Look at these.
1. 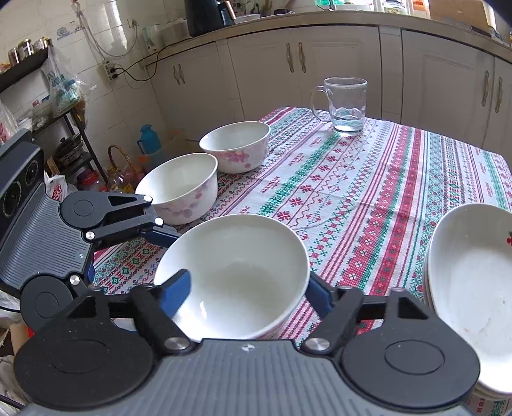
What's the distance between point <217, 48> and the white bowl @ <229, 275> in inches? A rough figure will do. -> Around 50 inches
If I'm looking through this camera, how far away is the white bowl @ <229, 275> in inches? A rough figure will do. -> Around 7 inches
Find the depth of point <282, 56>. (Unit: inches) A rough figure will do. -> Around 34 inches
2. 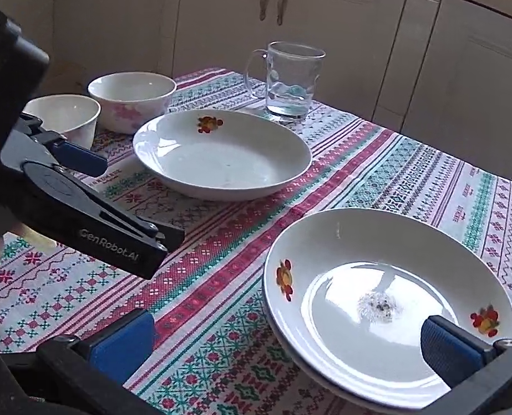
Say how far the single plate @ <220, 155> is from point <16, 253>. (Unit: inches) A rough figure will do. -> Around 9 inches
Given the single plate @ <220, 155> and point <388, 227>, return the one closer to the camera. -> Point <388, 227>
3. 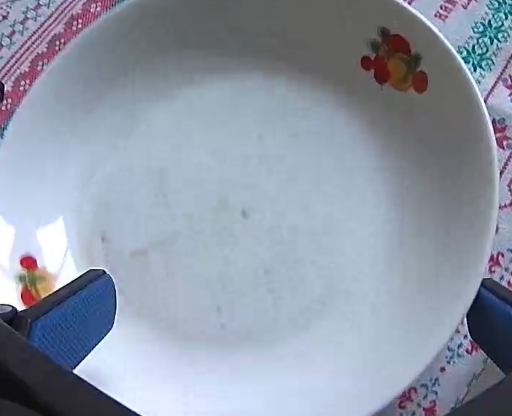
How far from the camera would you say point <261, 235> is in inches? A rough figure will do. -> Around 7 inches
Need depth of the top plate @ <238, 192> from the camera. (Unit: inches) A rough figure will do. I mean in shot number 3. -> Around 7 inches
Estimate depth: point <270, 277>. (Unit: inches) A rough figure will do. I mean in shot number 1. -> Around 7 inches
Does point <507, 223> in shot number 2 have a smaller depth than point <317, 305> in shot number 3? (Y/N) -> N
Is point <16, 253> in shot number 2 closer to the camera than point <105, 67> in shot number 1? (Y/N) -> Y
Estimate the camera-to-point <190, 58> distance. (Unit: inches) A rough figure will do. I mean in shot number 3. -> Around 8 inches
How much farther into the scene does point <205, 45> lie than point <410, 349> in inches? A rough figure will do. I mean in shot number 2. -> Around 41 inches
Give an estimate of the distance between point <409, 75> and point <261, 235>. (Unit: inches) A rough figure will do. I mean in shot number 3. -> Around 3 inches
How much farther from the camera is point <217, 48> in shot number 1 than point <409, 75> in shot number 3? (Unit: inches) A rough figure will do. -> 33 inches
